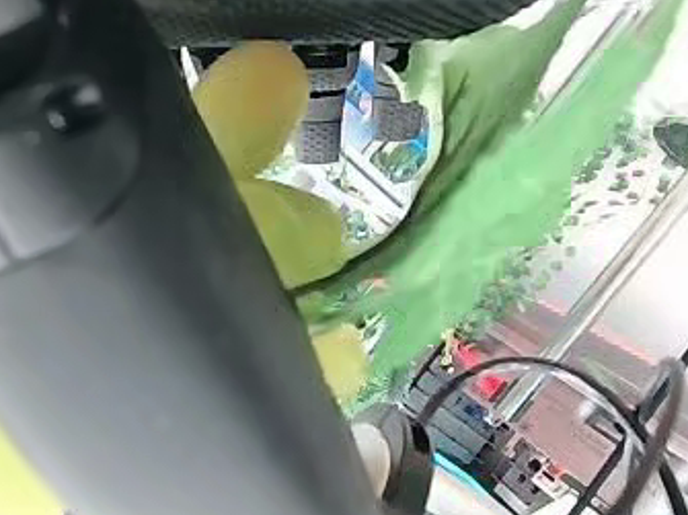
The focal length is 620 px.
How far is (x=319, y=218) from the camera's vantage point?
0.13 m

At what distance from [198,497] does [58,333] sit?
0.03 meters

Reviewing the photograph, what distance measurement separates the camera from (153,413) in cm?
7.2

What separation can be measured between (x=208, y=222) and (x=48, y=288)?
0.02 meters

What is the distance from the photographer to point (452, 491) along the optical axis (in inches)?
8.16

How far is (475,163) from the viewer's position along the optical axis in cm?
14.8

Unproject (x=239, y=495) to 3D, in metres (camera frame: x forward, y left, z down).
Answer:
(0.082, 0.014, 0.031)

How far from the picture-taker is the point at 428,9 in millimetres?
74

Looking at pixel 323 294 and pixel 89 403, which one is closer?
pixel 89 403

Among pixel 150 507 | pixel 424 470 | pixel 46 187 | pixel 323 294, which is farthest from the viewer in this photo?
pixel 424 470

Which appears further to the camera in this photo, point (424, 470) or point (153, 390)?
point (424, 470)

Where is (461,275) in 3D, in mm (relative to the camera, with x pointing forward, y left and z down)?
(166, -29, 5)

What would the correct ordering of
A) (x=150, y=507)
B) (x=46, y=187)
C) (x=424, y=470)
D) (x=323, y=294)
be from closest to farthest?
(x=46, y=187)
(x=150, y=507)
(x=323, y=294)
(x=424, y=470)

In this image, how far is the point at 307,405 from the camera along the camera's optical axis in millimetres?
87

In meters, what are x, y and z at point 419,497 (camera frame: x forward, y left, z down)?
(0.188, -0.021, 0.070)

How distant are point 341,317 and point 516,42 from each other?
73 millimetres

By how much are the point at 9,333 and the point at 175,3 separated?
4.1cm

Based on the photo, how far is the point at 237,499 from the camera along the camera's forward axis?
0.268 feet

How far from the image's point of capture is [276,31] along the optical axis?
81mm

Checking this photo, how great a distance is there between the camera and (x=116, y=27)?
57 mm

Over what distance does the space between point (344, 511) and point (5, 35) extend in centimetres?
7.9

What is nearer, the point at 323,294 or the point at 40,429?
the point at 40,429
